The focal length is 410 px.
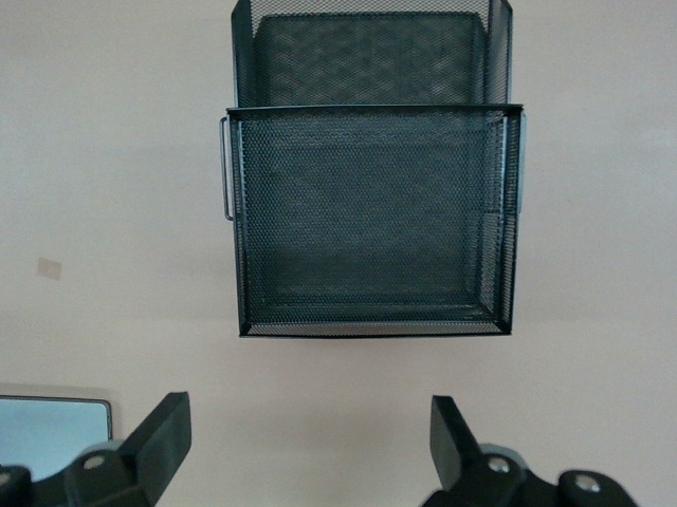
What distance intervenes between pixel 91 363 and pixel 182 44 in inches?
16.69

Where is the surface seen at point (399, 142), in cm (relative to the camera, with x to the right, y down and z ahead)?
(6.9, -13.5, 48.9)

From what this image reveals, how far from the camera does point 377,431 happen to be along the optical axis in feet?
1.798

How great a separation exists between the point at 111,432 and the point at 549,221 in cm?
64.1

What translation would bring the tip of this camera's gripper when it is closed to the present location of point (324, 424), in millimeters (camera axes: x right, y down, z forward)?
(-12, 167, 384)

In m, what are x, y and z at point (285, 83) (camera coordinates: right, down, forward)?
(-0.066, -0.203, 0.482)

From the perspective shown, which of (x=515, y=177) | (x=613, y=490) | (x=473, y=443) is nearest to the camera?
(x=613, y=490)

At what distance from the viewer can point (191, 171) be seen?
0.502 metres

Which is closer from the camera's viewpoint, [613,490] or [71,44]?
[613,490]

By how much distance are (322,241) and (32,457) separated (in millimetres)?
498

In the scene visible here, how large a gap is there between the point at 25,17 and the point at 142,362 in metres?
0.439

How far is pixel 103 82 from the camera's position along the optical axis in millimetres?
487

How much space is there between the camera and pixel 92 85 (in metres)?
0.487

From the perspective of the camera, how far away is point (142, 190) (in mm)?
506

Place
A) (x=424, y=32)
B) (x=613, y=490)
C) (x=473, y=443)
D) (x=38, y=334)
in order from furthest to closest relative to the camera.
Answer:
1. (x=38, y=334)
2. (x=424, y=32)
3. (x=473, y=443)
4. (x=613, y=490)

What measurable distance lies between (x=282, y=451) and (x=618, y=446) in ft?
1.488

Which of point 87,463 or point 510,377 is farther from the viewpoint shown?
point 510,377

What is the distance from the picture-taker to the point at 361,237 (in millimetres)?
505

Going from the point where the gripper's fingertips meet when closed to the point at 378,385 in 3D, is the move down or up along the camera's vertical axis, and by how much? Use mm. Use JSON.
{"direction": "down", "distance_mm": 112}

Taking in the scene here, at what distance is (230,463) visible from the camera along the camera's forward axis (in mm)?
558

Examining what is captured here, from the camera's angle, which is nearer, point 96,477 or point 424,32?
point 96,477

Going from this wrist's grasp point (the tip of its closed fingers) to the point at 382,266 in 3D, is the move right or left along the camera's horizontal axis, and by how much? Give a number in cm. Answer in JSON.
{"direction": "right", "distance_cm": 6.2}

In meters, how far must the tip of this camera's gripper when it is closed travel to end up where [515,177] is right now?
0.284

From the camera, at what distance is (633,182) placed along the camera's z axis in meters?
0.499

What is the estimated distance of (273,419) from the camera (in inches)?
21.56

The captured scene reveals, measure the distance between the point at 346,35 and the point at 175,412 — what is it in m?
0.462

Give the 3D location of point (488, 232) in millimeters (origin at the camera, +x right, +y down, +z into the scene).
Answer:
(151, -23, 420)
